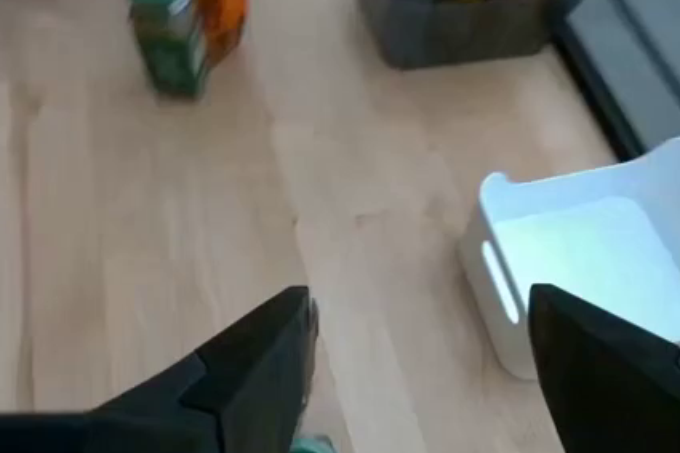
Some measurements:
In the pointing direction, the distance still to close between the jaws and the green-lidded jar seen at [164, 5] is 286 mm.
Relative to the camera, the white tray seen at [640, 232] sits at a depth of 434 mm.
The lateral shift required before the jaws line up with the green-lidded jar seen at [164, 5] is 151 mm to the left.
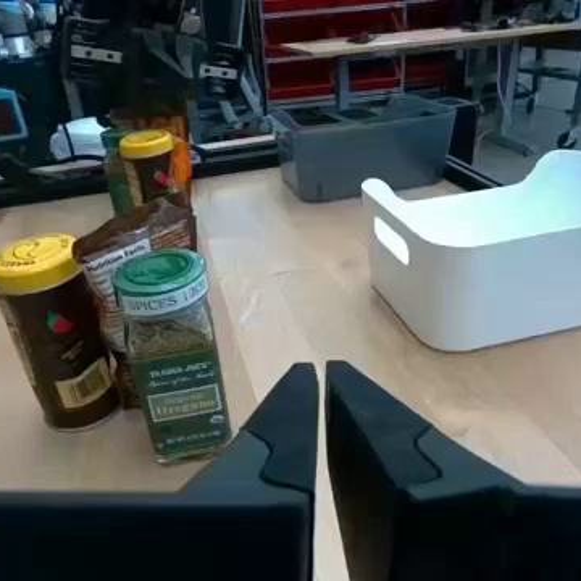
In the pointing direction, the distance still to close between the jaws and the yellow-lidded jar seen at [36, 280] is 148 mm.
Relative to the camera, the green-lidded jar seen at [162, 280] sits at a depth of 235 mm.
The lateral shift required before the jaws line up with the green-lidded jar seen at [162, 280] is 58 mm to the left.
